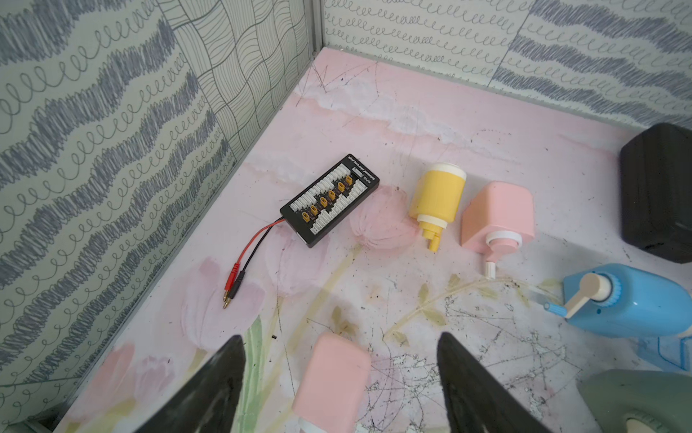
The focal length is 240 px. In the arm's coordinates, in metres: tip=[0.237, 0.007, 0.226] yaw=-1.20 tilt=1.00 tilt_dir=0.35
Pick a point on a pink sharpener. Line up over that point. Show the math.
Pink sharpener: pixel (331, 378)
Going straight down, the gripper lands at: (338, 355)
Offset right in the picture ≈ -0.005 m
Offset up in the picture ≈ -0.016 m
Picture right, in the arm's axes = (cos(yaw), sin(yaw)) = (cos(-1.20), sin(-1.20)) = (0.362, -0.932)
Picture up, in the arm's axes = (-sin(yaw), cos(yaw)) = (0.932, 0.362)
Move = offset right × picture right + offset up × picture up = -0.005 × (0.362, -0.932) + (-0.016) × (0.932, 0.362) = (-0.017, -0.001) m
Target = tip + move = (0.237, 0.007) + (-0.017, -0.001) = (0.220, 0.006) m
Length of the move = √((-0.017)² + (-0.001)²) = 0.017 m
Lined up before moving (within 0.02 m)? 0.017 < 0.02, so yes
